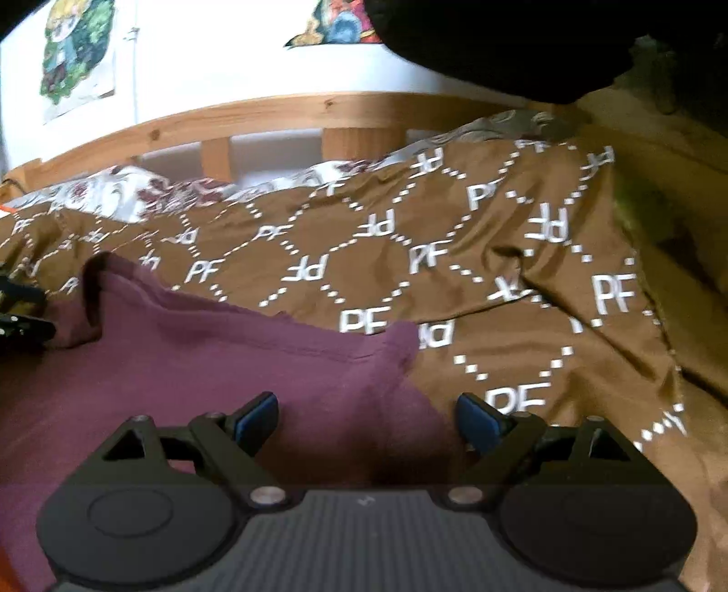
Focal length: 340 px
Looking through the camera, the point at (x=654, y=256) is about 17.5 cm away.
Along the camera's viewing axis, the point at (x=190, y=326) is 22.9 cm out.
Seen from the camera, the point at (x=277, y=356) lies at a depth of 21.2 cm.
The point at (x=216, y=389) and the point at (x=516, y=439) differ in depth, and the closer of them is the point at (x=516, y=439).
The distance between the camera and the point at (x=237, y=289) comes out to 26.7 cm.
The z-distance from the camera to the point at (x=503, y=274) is 20.6 cm.
